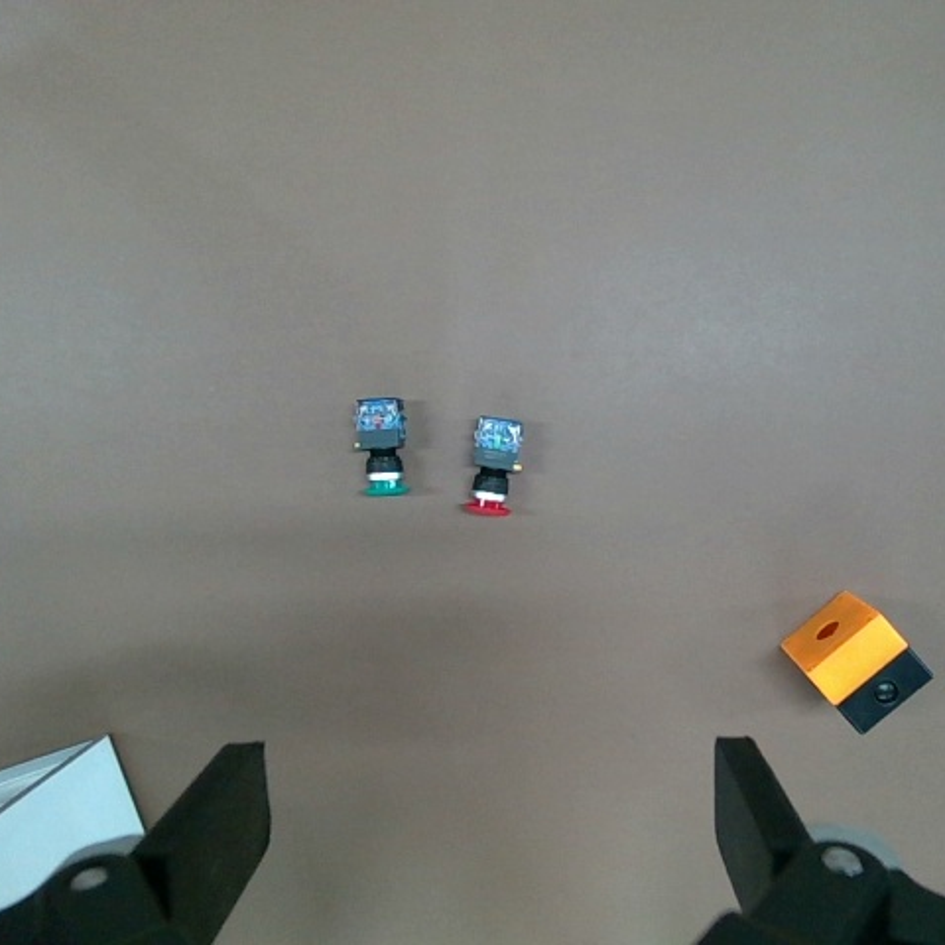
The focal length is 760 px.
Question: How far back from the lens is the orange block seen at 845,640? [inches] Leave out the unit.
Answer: 22.3

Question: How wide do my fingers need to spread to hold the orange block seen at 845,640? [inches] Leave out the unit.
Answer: 2.8

